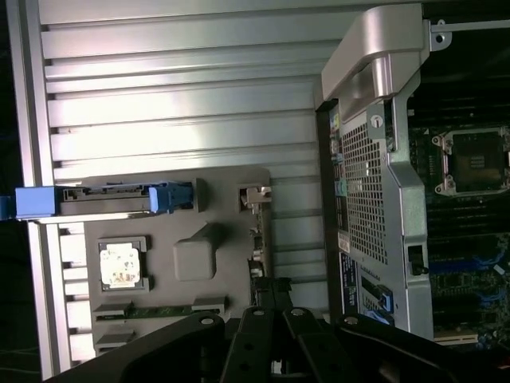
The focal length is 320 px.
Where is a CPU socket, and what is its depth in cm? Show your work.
Location: (475, 153)
Opposite edges: (470, 129), (474, 194)
Apparent size = sqrt((474 - 470)^2 + (194 - 129)^2) = 65 px
Actual size ≈ 7.4 cm
Distance from the camera = focal length * actual size / apparent size = 320 * 7.4 / 65 = 36.4 cm
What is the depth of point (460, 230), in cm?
35.5
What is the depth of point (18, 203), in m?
0.208
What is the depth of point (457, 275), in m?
0.358
